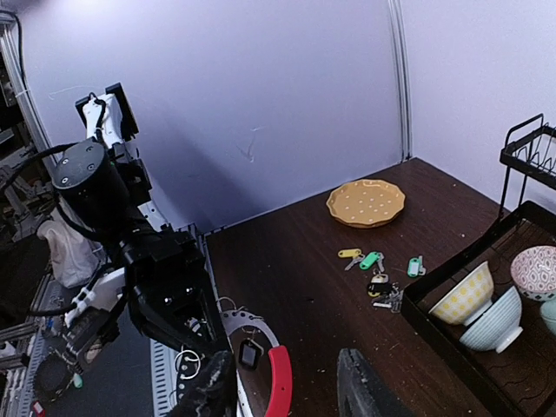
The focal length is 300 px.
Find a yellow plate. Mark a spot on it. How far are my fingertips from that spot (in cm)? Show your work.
Where the fingertips would meet: pixel (286, 364), depth: about 9.2 cm
Yellow plate: pixel (363, 203), depth: about 72.2 cm
Forward = object depth - fingertip depth = 72.2 - 9.2 = 63.0 cm
Right of the fingertips: about 20.3 cm
Down from the fingertips: about -6.0 cm
Straight-line distance = sqrt(forward^2 + right^2 + down^2) = sqrt(63.0^2 + 20.3^2 + (-6.0)^2) = 66.5 cm
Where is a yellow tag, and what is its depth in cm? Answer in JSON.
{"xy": [346, 252], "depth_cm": 60.7}
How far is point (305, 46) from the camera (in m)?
0.689
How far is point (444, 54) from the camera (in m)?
0.617
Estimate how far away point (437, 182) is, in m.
0.744
